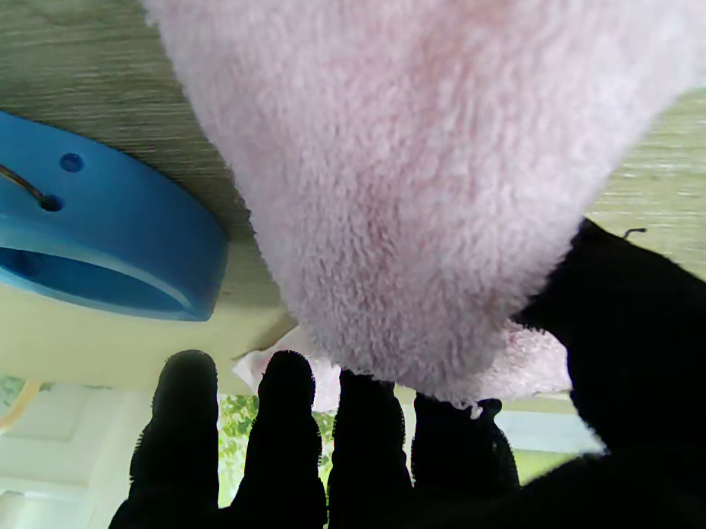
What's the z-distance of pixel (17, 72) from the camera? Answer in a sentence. From the lens, pixel (17, 72) is about 89 mm away.
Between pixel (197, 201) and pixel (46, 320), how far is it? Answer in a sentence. Going straight from pixel (46, 320) to pixel (197, 201) covers 214 mm.
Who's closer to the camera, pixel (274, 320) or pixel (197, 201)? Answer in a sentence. Comparing how far pixel (274, 320) and pixel (197, 201) are from the camera, the nearer is pixel (197, 201).
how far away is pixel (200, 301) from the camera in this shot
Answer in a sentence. The distance between the lens and pixel (200, 301) is 124 mm.
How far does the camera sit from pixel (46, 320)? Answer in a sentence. The z-distance from the camera to pixel (46, 320) is 269 mm.
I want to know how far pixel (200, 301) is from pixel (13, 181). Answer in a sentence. The straight-line distance between pixel (200, 301) and pixel (13, 181) is 51 mm.
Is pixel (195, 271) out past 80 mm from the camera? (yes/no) yes
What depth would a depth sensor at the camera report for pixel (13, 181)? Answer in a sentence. The distance between the lens and pixel (13, 181) is 90 mm.
